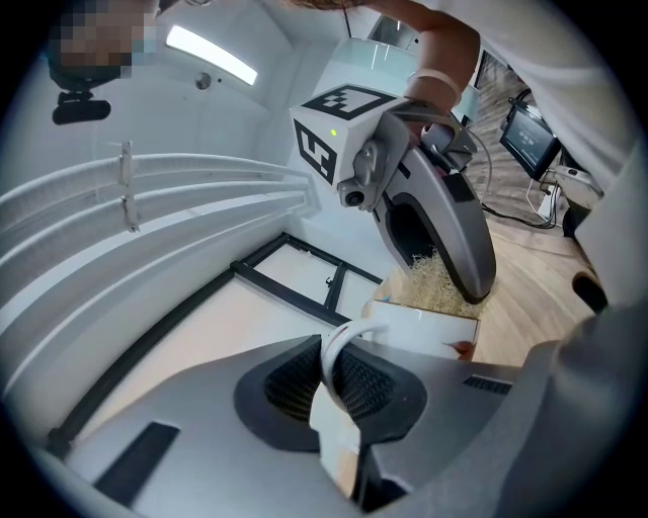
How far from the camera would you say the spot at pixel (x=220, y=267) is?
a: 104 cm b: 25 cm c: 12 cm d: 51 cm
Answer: a
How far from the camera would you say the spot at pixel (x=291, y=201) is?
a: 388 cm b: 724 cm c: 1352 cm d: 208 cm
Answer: d
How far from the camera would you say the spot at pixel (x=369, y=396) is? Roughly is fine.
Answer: 7 cm
